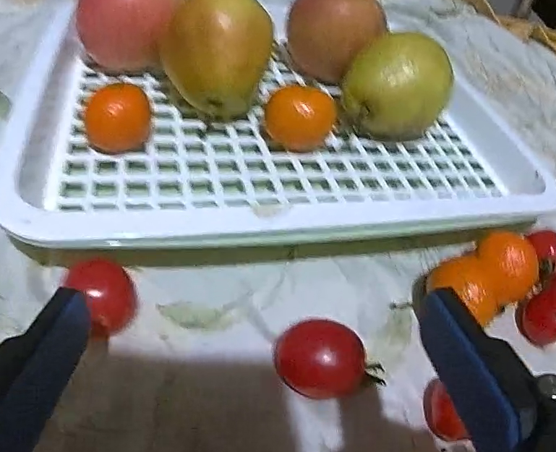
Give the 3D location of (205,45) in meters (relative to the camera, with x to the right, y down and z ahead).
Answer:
(-0.038, -0.095, 0.219)

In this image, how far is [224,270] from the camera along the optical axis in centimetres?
19.2

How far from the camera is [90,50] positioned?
250 mm

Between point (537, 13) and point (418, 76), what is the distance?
24.87 inches

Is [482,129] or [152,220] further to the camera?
[482,129]

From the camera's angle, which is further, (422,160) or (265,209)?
(422,160)

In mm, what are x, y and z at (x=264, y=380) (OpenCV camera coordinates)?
(-4, 59, 163)

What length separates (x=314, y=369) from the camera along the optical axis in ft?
0.504

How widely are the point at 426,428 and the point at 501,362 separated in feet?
0.327

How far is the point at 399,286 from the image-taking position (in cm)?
21.1

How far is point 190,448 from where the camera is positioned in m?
0.138

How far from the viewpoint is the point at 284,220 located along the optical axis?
0.577ft

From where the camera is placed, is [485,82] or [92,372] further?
[485,82]

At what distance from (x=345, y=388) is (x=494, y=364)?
3.44 inches

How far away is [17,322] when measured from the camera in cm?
15.0

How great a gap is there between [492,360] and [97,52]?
26.9cm

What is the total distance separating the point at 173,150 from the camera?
234 millimetres
